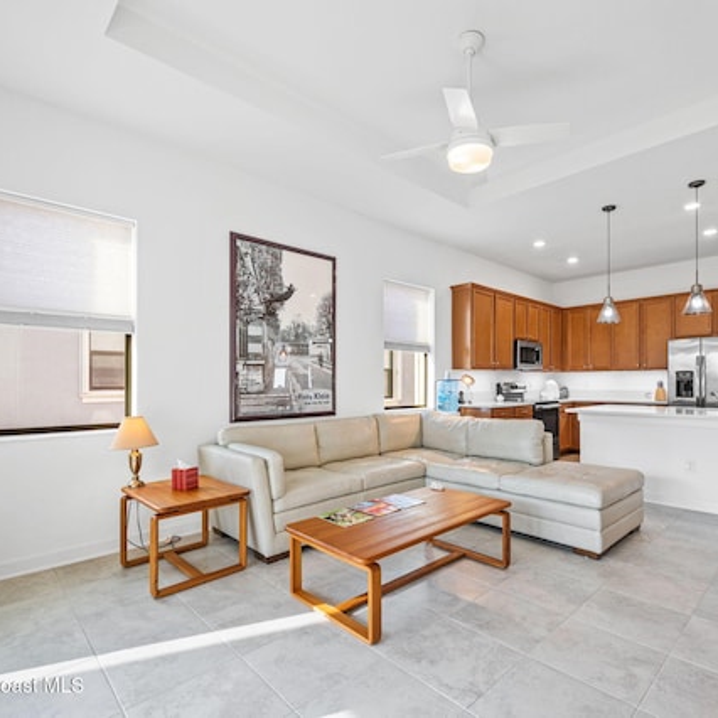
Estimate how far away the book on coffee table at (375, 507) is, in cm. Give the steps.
Opposite edges: (353, 506), (399, 509)
Physical size ~ 28.3 cm
Size in the image = sqrt((399 - 353)**2 + (509 - 506)**2) = 46 px
Focal length ~ 480 px
Distance = focal length * physical size / size in the image = 480 * 28.3 / 46 = 295.3 cm
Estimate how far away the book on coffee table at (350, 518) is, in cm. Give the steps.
Opposite edges: (321, 517), (373, 517)
Physical size ~ 30.1 cm
Size in the image = 373 - 321 = 52 px
Distance = focal length * physical size / size in the image = 480 * 30.1 / 52 = 277.8 cm
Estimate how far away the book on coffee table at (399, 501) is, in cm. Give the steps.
Opposite edges: (381, 500), (423, 500)
Physical size ~ 27.2 cm
Size in the image = 423 - 381 = 42 px
Distance = focal length * physical size / size in the image = 480 * 27.2 / 42 = 310.9 cm
